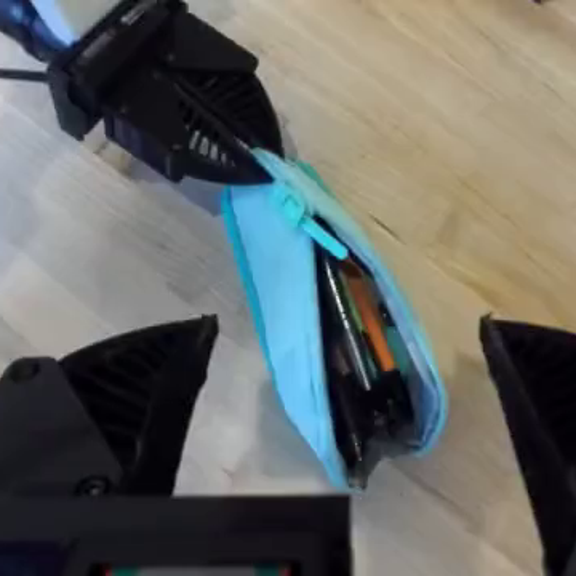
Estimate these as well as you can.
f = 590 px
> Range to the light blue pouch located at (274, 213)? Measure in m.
About 0.368m.
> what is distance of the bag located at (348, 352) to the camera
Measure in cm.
About 39.2cm.
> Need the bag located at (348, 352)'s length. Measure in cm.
About 20.1cm.
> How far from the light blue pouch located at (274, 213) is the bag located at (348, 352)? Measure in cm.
About 10.5cm.
